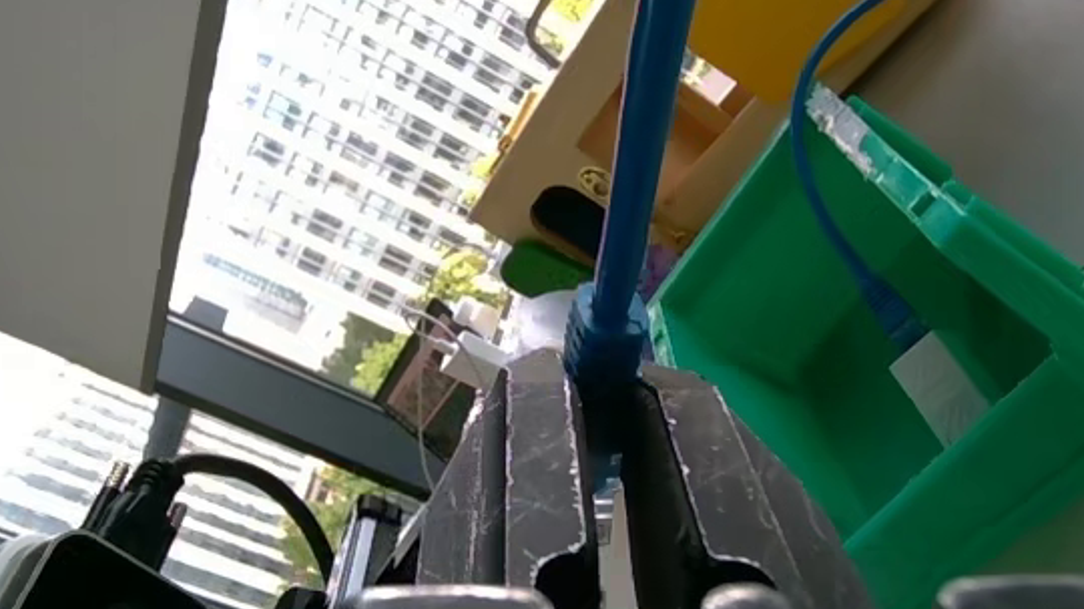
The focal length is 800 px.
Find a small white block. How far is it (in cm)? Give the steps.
Location: (938, 376)
Edge pixels: (918, 407), (963, 371)
Size in the image = sqrt((963 - 918)**2 + (407 - 371)**2) = 58 px
True size ~ 1.7 cm
Depth = focal length * true size / size in the image = 800 * 1.7 / 58 = 23.4 cm
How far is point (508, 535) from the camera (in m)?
0.064
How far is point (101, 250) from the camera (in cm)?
92.4
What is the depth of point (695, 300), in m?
0.340
